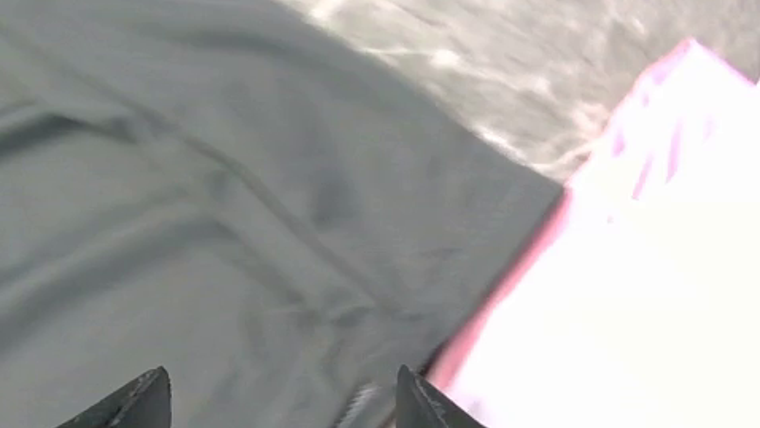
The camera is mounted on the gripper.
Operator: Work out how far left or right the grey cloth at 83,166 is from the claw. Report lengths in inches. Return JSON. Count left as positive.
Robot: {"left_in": 3.3}
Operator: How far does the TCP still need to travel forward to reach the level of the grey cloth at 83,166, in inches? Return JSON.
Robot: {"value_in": 4.7}
